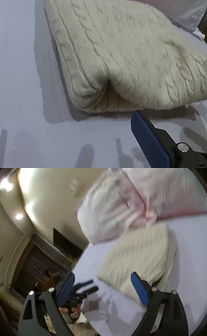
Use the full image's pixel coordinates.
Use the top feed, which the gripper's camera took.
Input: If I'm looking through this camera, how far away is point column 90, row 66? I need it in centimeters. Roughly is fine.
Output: 13 centimeters
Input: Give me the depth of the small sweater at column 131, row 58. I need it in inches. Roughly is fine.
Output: 6 inches
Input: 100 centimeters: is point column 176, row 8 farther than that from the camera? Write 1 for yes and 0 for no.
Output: 0
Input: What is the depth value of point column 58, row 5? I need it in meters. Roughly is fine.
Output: 0.17 meters
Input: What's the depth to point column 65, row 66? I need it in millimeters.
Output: 142 millimeters
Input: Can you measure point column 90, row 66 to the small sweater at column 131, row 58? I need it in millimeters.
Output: 46 millimeters
